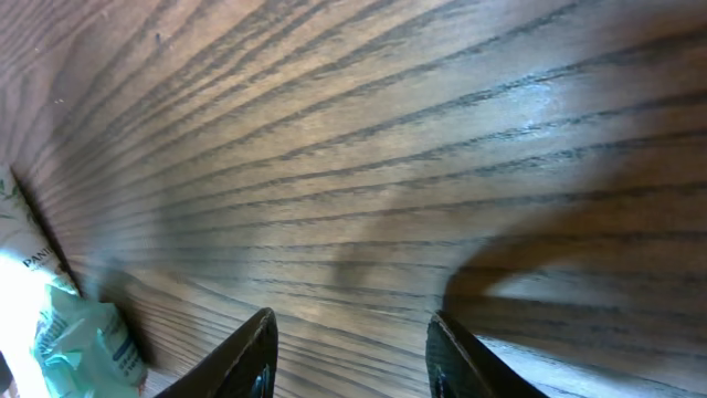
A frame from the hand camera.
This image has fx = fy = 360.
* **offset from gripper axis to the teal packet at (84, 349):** left: 15.2 centimeters, down: 9.2 centimeters
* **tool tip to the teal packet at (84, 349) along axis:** 7.5 centimeters
